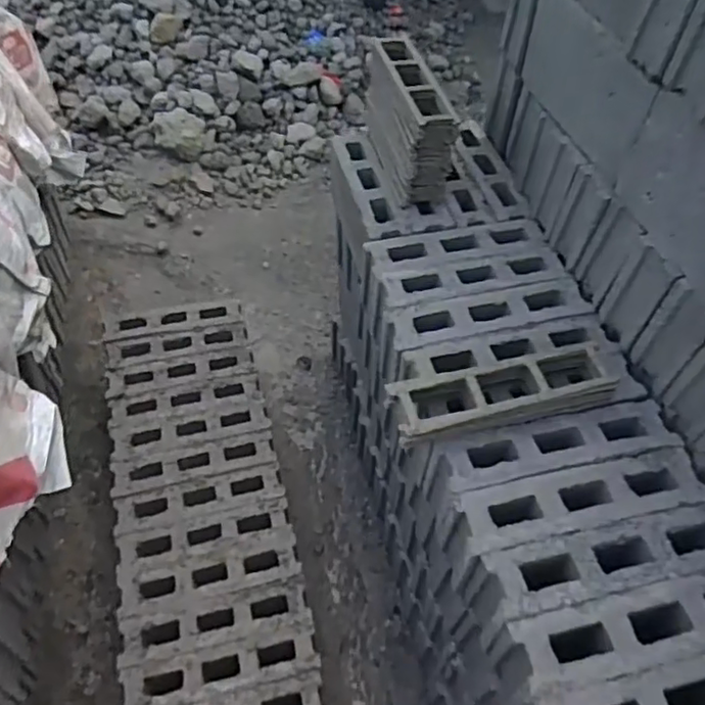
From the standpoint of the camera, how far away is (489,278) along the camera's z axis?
4.116 feet

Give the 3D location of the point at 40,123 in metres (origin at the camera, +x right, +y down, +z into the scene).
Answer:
(-0.852, -0.626, 1.692)

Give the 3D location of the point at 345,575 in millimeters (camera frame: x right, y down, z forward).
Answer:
(-18, 617, 1712)

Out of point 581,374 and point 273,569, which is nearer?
point 581,374

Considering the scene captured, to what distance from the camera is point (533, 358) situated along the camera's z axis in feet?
3.442

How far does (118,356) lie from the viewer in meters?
1.839

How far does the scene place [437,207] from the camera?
1.404m

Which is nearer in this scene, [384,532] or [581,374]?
[581,374]

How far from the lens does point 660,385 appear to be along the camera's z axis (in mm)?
1072

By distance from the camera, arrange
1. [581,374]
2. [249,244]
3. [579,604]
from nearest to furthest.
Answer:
[579,604] < [581,374] < [249,244]

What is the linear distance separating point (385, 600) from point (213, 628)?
509 millimetres

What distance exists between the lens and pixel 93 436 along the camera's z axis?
1.942 metres

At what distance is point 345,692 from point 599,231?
3.953 ft

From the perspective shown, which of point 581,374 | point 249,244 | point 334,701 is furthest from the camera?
point 249,244

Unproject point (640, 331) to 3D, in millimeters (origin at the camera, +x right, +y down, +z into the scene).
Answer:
(507, -37, 1093)

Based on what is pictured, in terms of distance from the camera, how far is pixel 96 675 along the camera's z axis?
1518 millimetres

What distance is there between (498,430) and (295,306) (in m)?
1.415

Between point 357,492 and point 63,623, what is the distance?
847mm

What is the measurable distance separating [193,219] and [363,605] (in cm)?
175.7

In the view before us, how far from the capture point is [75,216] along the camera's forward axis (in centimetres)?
266.0

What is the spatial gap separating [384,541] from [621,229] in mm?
1065

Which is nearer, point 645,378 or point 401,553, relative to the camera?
point 645,378

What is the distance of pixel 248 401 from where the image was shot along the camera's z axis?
1717 millimetres
